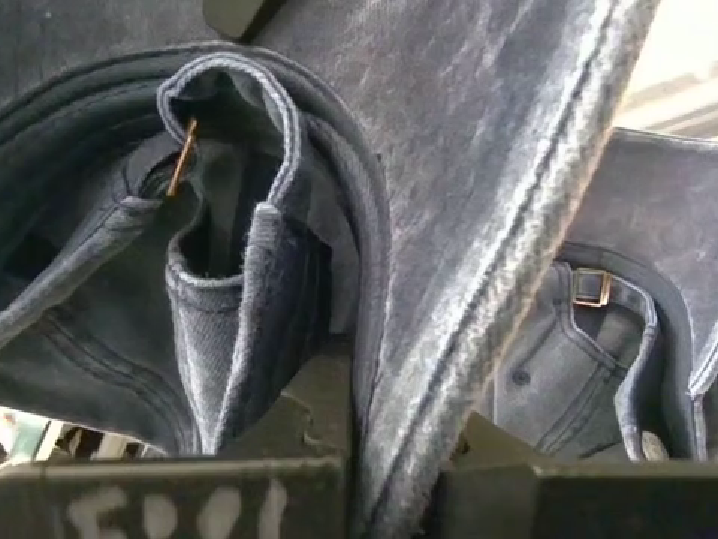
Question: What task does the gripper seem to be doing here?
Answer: It seems to be handling or picking up faded denim-like caps.

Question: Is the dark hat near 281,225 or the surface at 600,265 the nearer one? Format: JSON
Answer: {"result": "dark hat near 281,225"}

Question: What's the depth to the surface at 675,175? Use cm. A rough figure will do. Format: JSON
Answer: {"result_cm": 27}

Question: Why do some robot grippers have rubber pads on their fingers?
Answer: Rubber pads add friction, so the gripper can hold things without squeezing as hard.

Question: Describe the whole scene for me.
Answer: Faded grey-blue caps fill most of the view, seen very close up, with stitched seams and adjustable straps showing. Metal buckles can be seen on the straps at the left and right. Dark gripper parts run along the bottom edge, and there are bright patches of background at the upper right and lower left.

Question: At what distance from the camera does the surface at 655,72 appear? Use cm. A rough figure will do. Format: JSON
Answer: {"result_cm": 39}

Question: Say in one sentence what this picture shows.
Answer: It shows a close-up of worn-looking grey-blue fabric caps with metal strap buckles, behind the dark parts of a gripper.

